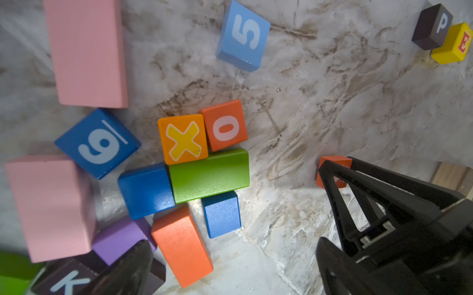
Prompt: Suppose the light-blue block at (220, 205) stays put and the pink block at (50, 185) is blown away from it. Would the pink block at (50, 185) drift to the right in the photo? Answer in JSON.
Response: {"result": "no"}

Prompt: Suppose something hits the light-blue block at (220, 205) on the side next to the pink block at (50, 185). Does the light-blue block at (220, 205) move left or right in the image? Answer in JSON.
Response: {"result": "right"}

